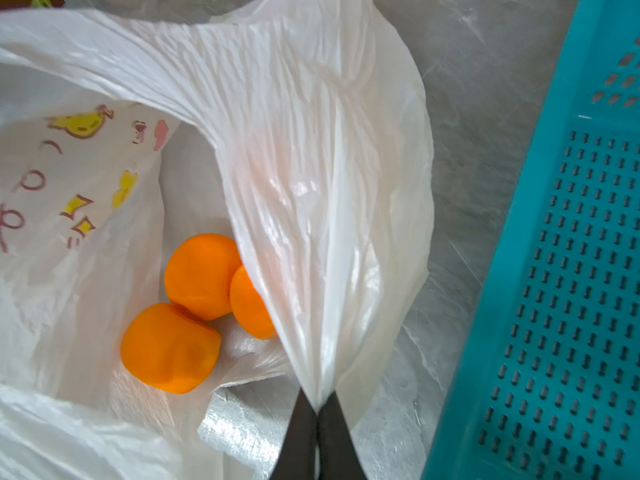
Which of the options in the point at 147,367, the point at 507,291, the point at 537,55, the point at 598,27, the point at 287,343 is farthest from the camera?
the point at 537,55

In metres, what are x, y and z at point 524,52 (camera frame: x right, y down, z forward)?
(0.205, -0.175, 0.274)

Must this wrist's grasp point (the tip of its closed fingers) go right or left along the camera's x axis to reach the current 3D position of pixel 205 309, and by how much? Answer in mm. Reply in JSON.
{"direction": "left", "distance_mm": 96}

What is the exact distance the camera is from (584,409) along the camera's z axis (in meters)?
0.187

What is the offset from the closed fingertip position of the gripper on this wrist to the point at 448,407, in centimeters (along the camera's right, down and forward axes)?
(5.8, 1.8, 2.4)

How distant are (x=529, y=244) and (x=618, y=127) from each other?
200mm

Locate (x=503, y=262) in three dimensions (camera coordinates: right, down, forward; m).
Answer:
(0.087, 0.010, 0.130)

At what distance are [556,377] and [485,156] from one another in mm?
175

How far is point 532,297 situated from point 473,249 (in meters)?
0.052

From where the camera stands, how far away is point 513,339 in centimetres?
20.7

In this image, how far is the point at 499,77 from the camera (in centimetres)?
27.2

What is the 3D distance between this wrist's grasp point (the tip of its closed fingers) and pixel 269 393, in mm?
168

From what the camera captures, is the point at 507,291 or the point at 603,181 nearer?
the point at 507,291

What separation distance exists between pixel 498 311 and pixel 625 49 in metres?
0.215

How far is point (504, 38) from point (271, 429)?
42.1 centimetres

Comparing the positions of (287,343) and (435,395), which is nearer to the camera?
(287,343)

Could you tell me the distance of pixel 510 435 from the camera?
0.631 ft

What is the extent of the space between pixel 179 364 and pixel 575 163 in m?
0.357

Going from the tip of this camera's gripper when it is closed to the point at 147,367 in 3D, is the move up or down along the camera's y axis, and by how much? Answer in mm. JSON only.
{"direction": "down", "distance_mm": 38}

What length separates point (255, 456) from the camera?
22.7cm

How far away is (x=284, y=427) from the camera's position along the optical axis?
228 millimetres

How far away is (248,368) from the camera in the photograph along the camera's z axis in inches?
9.21

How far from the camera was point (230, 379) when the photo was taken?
0.229 metres

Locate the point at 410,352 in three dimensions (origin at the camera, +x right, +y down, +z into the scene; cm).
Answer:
(7.4, 8.6, 22.3)

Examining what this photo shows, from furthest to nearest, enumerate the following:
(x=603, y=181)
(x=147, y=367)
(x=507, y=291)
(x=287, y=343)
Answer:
(x=603, y=181) > (x=147, y=367) > (x=507, y=291) > (x=287, y=343)

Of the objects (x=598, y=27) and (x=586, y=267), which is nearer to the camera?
(x=598, y=27)

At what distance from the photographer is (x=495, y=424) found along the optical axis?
0.196 metres
